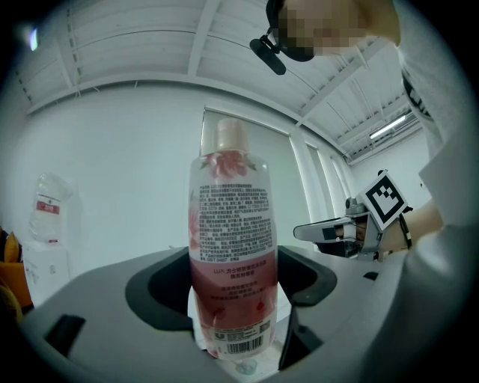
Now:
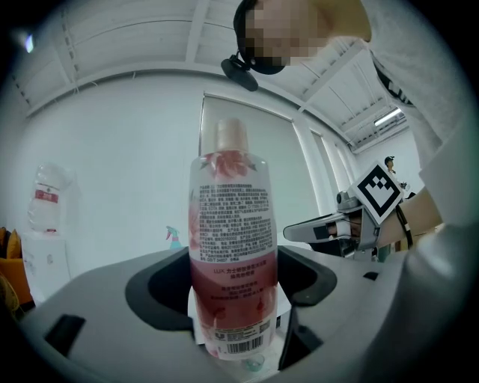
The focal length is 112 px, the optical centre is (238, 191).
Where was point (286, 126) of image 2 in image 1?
[282, 140]
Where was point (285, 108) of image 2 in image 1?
[282, 123]
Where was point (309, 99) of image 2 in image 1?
[306, 114]
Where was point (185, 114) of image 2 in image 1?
[186, 130]
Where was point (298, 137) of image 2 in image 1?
[293, 150]
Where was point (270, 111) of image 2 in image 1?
[268, 125]
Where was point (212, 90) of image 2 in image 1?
[213, 105]
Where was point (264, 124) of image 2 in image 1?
[261, 139]
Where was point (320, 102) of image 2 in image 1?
[317, 116]
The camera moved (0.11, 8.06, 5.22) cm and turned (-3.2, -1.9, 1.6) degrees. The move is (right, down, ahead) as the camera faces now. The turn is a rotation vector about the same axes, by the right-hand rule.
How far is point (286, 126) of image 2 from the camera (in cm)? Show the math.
Match in image 1: (282, 140)
Lens distortion: too large to triangulate
Estimated depth: about 156.2 cm
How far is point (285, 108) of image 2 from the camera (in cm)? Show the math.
Match in image 1: (282, 123)
Lens distortion: too large to triangulate
Estimated depth: about 148.5 cm
